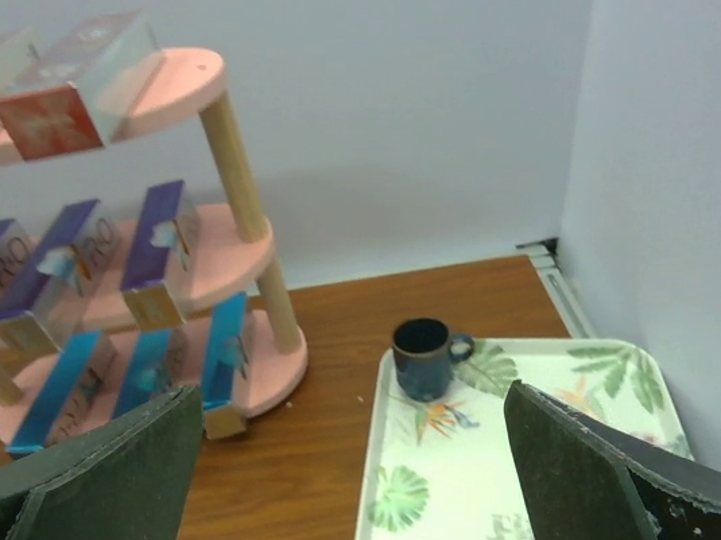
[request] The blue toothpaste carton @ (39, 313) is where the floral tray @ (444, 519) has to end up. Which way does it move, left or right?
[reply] left
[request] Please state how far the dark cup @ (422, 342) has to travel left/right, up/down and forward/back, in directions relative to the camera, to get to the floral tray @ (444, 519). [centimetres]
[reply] 0.8 centimetres to the right, then 16.3 centimetres down, then 10.4 centimetres back
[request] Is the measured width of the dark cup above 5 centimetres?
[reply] yes
